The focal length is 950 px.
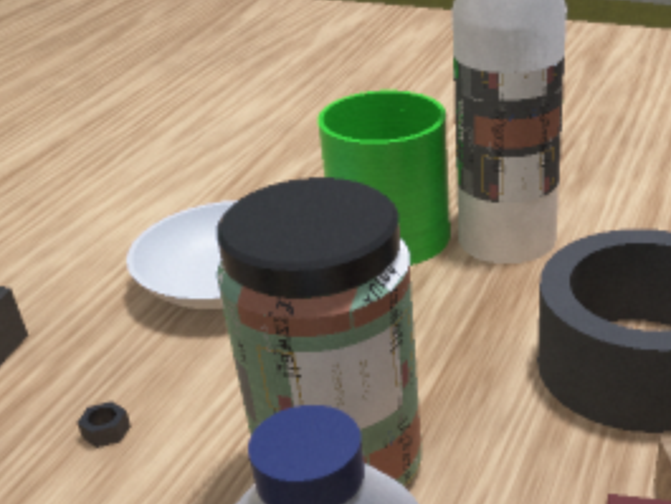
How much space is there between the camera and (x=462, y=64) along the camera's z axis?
51.0cm

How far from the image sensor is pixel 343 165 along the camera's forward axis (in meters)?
0.538

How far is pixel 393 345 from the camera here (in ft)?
1.183

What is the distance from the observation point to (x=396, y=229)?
35.1 centimetres

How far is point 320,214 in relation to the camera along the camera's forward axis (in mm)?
361

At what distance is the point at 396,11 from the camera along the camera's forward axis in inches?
37.79

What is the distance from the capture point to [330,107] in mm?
567
